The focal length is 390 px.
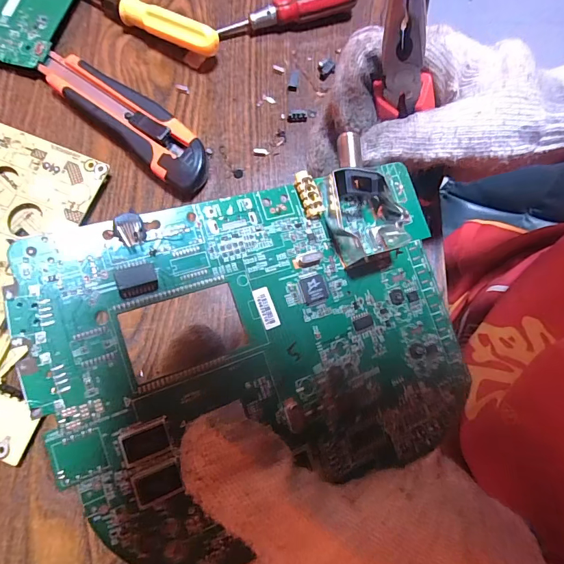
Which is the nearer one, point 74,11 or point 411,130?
point 411,130

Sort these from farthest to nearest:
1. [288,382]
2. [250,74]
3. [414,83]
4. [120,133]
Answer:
[250,74] > [120,133] > [414,83] > [288,382]

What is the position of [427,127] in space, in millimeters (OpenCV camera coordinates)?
(69, -73, 186)

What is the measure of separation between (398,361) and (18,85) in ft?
1.110

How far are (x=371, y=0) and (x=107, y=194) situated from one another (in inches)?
10.23

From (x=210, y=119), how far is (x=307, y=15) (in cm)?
11.2

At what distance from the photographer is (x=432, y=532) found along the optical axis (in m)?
0.120

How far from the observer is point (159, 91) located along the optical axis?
301 millimetres

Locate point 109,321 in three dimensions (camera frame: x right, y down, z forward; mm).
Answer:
(-55, 13, 126)

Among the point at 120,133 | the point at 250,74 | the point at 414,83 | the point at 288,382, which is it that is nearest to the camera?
the point at 288,382

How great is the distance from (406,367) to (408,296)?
1.18 inches

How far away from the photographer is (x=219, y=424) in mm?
113

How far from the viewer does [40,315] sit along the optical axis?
120mm

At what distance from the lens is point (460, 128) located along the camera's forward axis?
18.4cm

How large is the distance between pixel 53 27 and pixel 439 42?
28.8 cm

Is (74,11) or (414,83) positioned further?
(74,11)

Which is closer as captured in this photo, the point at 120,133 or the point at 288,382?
the point at 288,382

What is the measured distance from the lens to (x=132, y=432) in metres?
0.122

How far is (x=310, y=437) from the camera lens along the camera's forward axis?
0.142m

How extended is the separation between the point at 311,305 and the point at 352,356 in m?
0.025

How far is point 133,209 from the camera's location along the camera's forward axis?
28.0 centimetres

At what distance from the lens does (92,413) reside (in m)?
0.120

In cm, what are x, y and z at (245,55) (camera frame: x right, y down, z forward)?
(-2.9, -17.8, 30.9)
